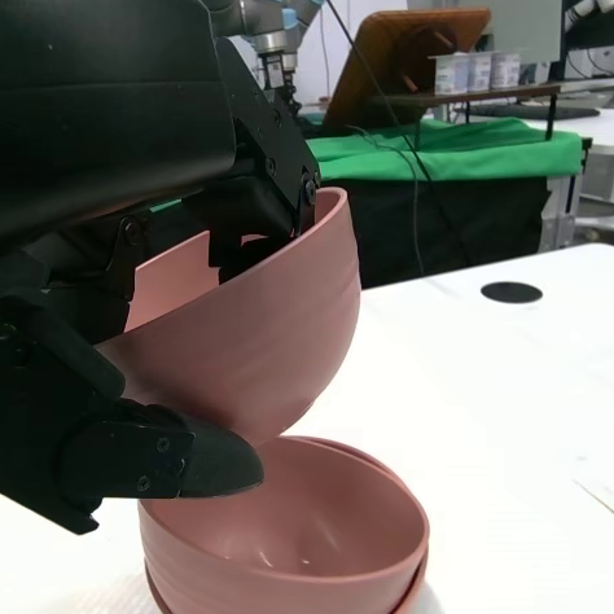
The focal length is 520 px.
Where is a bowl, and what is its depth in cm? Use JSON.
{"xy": [329, 536], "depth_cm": 25.9}
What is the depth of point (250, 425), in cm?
14.5
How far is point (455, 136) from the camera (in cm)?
96.9
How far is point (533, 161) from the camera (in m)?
0.87
